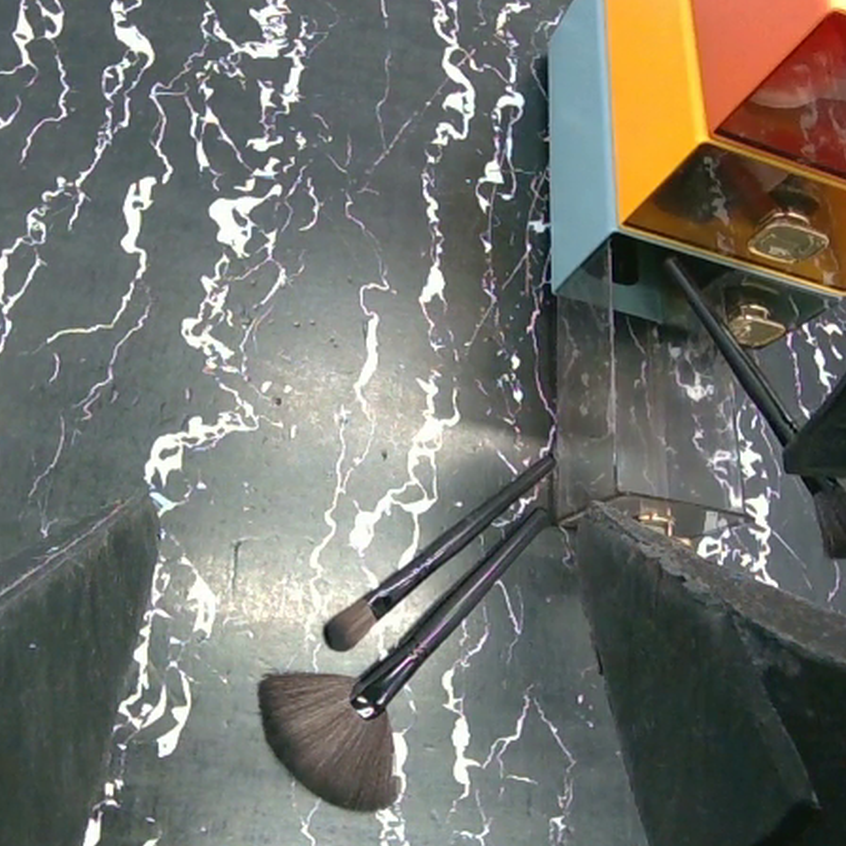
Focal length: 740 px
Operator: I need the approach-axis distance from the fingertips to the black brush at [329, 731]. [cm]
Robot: 2.7 cm forward.
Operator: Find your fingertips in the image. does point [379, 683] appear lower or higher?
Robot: In the image, point [379, 683] appears lower than the fingertips.
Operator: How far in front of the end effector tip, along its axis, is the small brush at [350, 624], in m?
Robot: 0.077 m in the pointing direction.
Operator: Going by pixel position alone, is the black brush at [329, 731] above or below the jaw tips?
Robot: In the photo, the black brush at [329, 731] is below the jaw tips.
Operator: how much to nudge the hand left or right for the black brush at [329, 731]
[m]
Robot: 0.017 m to the left to line up with the black brush at [329, 731].
